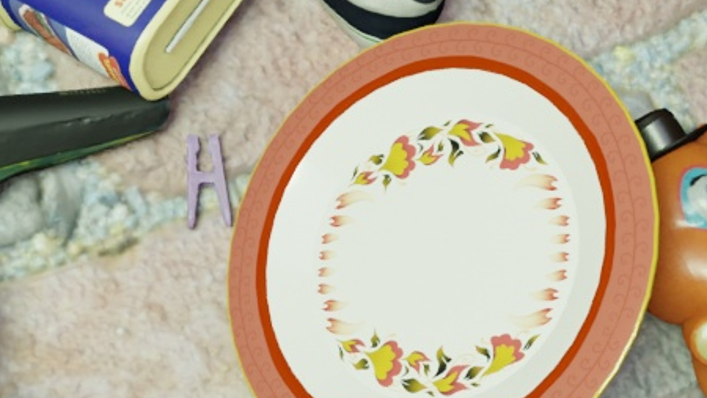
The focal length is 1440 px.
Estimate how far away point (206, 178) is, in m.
0.734
